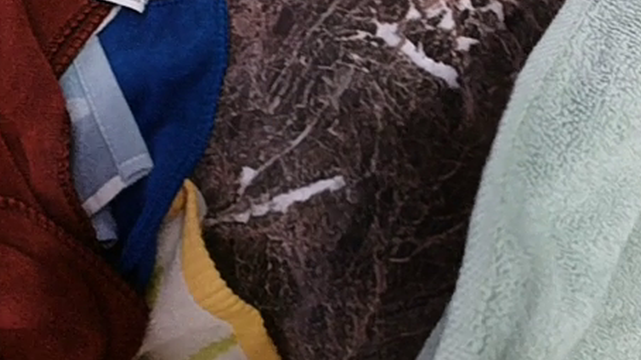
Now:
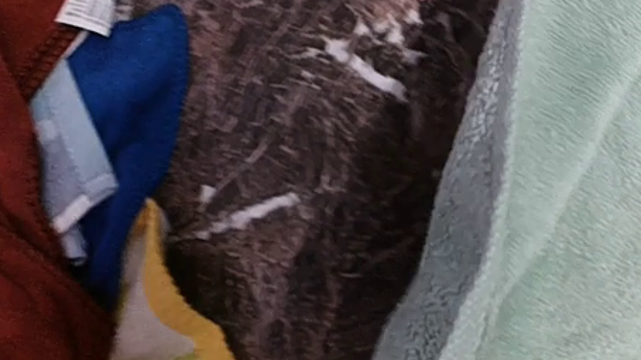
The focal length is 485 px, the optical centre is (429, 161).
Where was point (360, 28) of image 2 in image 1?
[412, 13]
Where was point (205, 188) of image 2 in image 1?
[246, 170]
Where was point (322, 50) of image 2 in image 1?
[372, 33]
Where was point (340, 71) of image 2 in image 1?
[391, 55]
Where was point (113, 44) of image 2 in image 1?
[147, 21]
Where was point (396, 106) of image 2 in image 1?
[448, 92]
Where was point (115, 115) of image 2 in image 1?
[150, 93]
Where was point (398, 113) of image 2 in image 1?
[451, 99]
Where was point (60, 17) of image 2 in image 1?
out of view
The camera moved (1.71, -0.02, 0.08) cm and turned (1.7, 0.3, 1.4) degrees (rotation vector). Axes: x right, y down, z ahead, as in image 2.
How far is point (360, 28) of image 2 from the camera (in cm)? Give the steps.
Same point in image 1: (412, 13)
Lens distortion: small
Corrected for the turn = (412, 13) rotated by (-1.7, -0.3, -1.4) degrees = (406, 29)
Disparity in x = 406 − 360 = 46 px
Pixels from centre = 406 − 429 = -23 px
Depth = (focal length × move right − pixels from centre × move ahead) ÷ disparity = (485 × 1.71 − (-23) × 0.08) ÷ 46 = (829.35 − (-1.84)) ÷ 46 = 831.19 ÷ 46 = 18.1 cm
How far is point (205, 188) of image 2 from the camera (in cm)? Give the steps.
Same point in image 1: (246, 170)
Lens distortion: too large to triangulate
Depth by eye ≈ 18.3 cm
